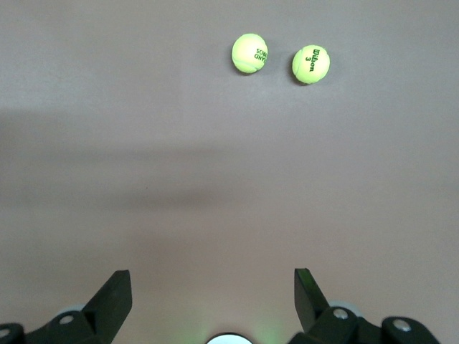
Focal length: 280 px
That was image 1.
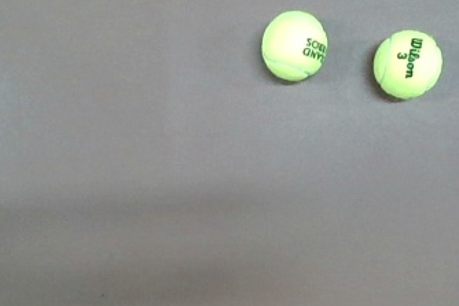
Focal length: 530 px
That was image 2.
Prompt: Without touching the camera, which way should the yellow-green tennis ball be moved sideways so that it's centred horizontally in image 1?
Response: left

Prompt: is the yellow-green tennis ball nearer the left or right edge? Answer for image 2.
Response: right

